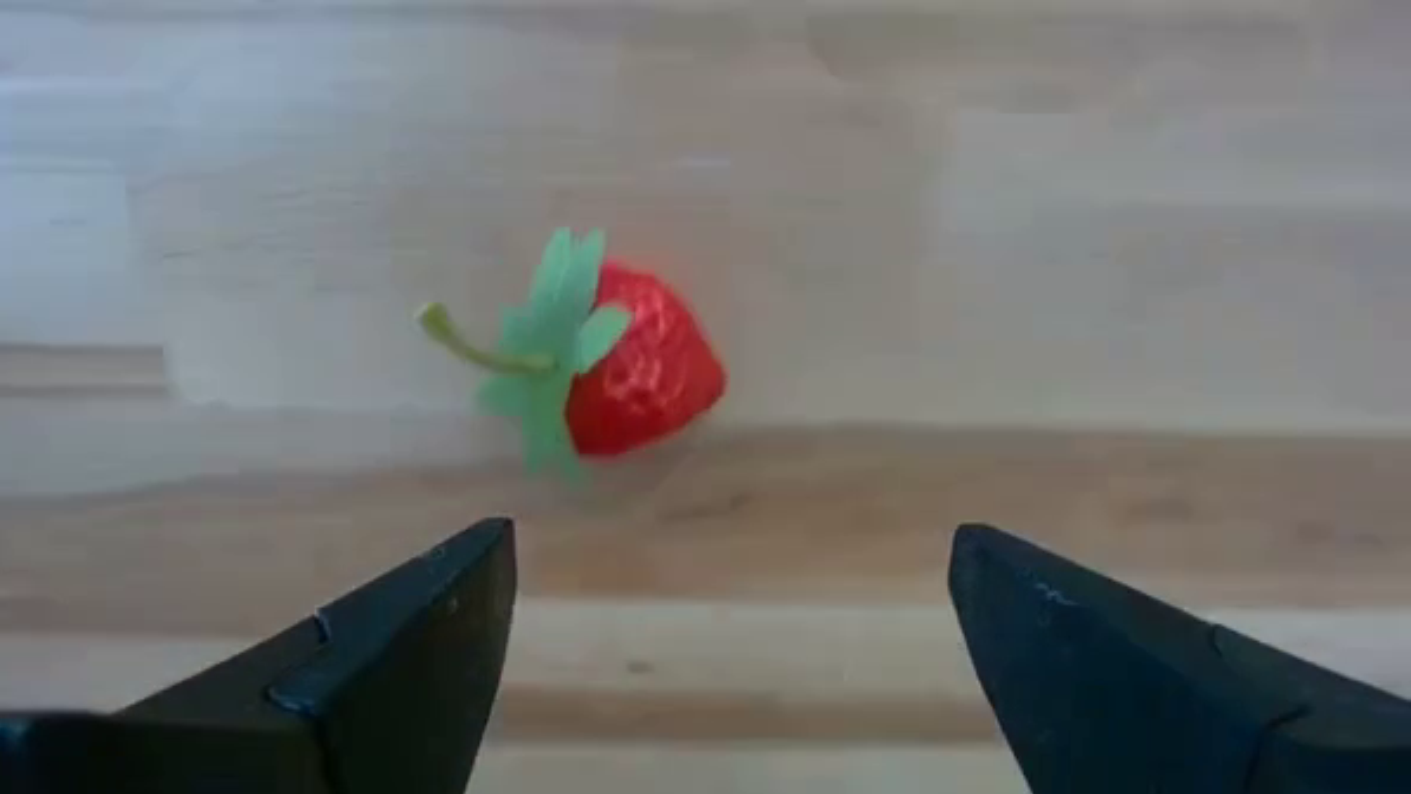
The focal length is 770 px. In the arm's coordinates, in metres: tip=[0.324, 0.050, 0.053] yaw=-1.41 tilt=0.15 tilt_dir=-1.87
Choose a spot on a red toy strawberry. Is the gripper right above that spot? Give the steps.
Red toy strawberry: at (636, 376)
Where the gripper would land: (682, 440)
Offset right in the picture ≈ -0.011 m
Offset up in the picture ≈ 0.024 m
Picture right, in the arm's axes = (cos(yaw), sin(yaw)) = (cos(-1.41), sin(-1.41)) = (0.160, -0.987)
Picture up, in the arm's axes = (-sin(yaw), cos(yaw)) = (0.987, 0.160)
Move = offset right · picture right + offset up · picture up = -0.011 · (0.160, -0.987) + 0.024 · (0.987, 0.160) = (0.022, 0.015) m
Goal = tip + move = (0.324, 0.050) + (0.022, 0.015) = (0.346, 0.065) m
Distance to move = √(0.022² + 0.015²) = 0.027 m
Lined up (within 0.02 m)? 0.027 ≥ 0.02, so no
